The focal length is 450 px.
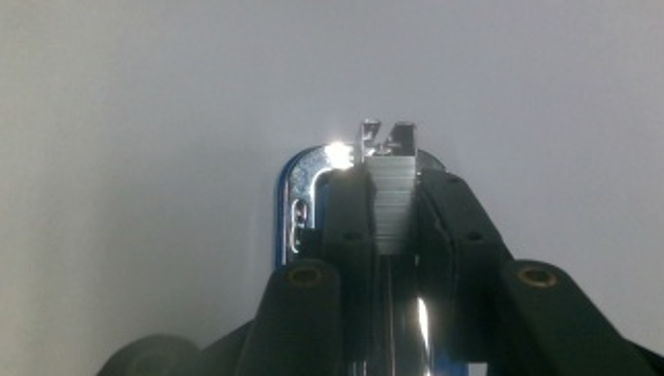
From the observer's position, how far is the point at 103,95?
0.514 feet

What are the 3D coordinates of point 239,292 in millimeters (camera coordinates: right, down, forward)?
(-28, 32, 139)

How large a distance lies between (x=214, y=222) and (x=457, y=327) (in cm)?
9.2

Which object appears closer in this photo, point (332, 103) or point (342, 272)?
point (342, 272)

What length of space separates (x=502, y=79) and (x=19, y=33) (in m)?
0.180

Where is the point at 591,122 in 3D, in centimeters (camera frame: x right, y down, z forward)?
(10.2, -2.6, 17.0)

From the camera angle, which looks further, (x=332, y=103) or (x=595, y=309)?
(x=332, y=103)

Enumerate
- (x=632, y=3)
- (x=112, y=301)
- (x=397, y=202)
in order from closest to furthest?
(x=397, y=202), (x=112, y=301), (x=632, y=3)

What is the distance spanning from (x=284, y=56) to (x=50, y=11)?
0.284 ft

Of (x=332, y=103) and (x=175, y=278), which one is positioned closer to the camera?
(x=175, y=278)

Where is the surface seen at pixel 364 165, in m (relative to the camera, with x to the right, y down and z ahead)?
(0.007, -0.005, 0.098)

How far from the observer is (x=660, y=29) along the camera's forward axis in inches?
7.46

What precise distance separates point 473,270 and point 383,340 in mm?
25

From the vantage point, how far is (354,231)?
7.9 centimetres

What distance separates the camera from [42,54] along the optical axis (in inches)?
6.29

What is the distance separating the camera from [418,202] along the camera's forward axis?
94 mm

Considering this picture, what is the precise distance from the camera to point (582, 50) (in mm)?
182

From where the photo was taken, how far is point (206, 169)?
15.1 cm

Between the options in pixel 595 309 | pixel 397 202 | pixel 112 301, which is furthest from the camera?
pixel 112 301

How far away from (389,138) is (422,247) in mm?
24

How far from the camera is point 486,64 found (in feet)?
0.574

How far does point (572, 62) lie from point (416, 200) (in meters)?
0.130

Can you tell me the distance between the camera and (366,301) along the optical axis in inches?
2.97
